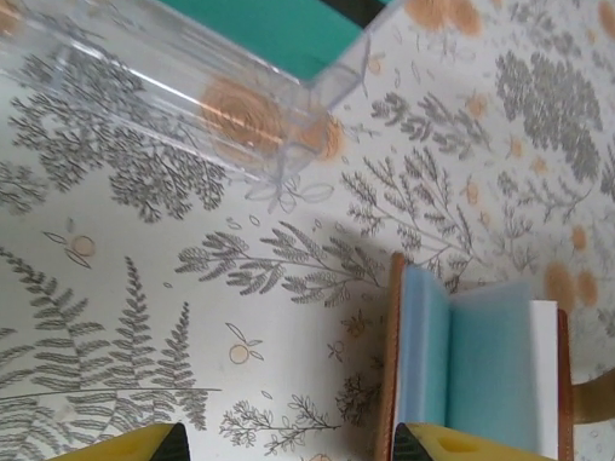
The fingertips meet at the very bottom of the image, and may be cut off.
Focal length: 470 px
[request] I'm the arm. In my wrist camera, how far is the teal credit card located at (256, 11) above or below where I'm pointing? Answer in a sentence.
[reply] Seen from the wrist camera, the teal credit card located at (256, 11) sits off the gripper axis vertically, at 83 mm up.
[request] Say whether the teal credit card located at (256, 11) is left of the gripper. Answer yes or no.
[reply] yes
[request] Question for the scene: gripper goes 200 mm ahead in its facing direction — is the teal credit card located at (256, 11) still beyond it? Answer yes or no.
[reply] no
